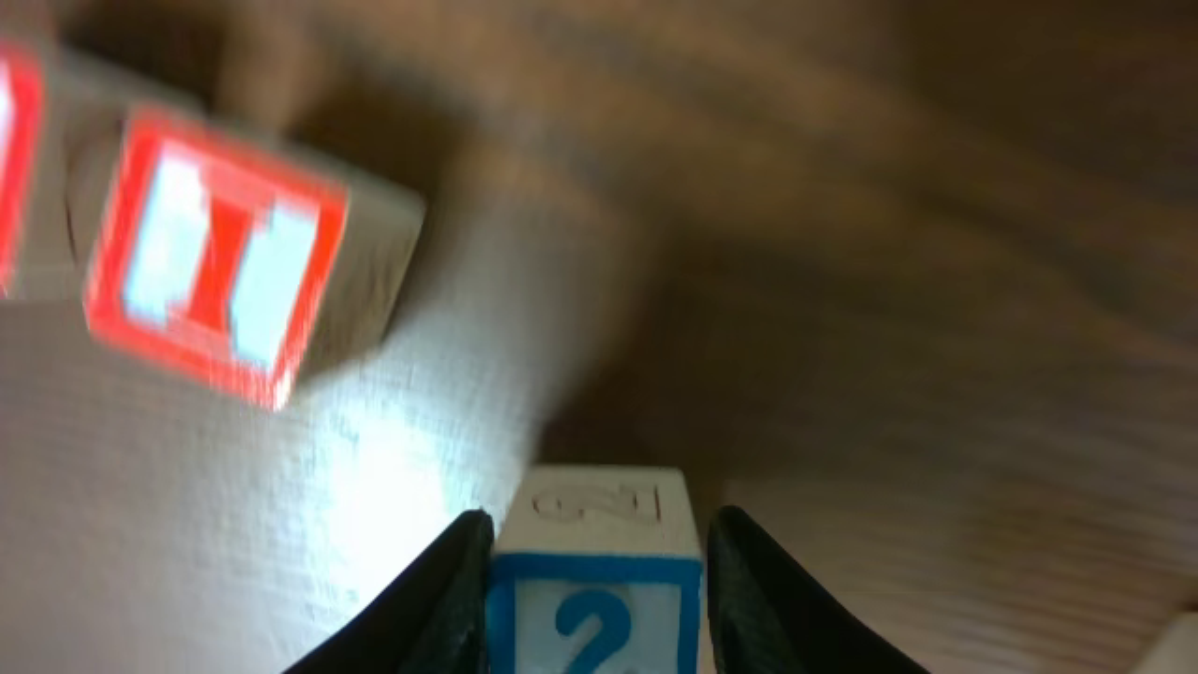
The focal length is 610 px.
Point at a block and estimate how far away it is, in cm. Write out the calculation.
Pixel: (596, 562)
Edge pixels: (491, 570), (701, 570)
Span in pixels = 701 - 491 = 210 px
Physical span: about 2.8 cm
Distance = focal length * physical span / span in pixels = 610 * 2.8 / 210 = 8.1 cm
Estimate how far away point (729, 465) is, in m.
0.110
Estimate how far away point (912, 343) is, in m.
0.105
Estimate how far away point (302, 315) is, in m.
0.078
